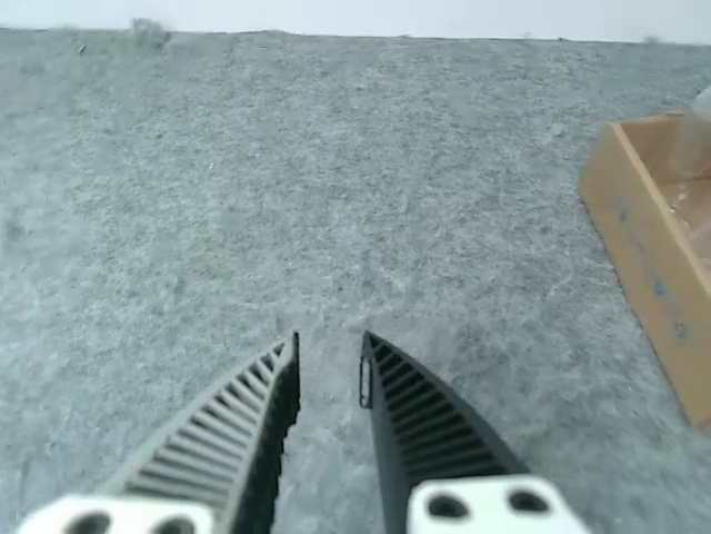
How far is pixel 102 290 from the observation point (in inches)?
10.00

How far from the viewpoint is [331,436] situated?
21.3 cm

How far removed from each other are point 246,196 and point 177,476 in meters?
0.22

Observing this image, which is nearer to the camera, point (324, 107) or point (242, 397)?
point (242, 397)

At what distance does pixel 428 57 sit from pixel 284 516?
286 mm

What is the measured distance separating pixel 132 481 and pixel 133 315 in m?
0.18

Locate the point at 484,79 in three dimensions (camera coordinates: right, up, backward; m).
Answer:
(0.084, 0.122, -0.321)

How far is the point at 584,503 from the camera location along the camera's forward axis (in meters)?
0.20

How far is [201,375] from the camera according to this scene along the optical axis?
0.749 ft

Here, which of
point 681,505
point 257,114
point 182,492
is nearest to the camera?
point 182,492

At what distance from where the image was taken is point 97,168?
0.30m

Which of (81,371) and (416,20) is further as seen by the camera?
(416,20)

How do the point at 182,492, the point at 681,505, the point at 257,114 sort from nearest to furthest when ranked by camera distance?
the point at 182,492, the point at 681,505, the point at 257,114

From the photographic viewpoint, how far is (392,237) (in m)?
0.26

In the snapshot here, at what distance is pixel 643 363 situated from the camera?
224 millimetres

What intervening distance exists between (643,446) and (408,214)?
151mm

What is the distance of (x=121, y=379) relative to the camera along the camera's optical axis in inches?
9.06

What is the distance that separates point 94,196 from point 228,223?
81mm

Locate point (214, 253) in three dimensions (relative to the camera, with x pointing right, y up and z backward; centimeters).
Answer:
(-7.3, 0.9, -26.3)

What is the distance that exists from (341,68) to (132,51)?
0.491 feet

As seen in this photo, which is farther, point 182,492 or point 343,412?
point 343,412

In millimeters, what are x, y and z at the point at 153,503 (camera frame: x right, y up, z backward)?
(-29, -33, -72)

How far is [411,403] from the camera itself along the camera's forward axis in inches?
4.04
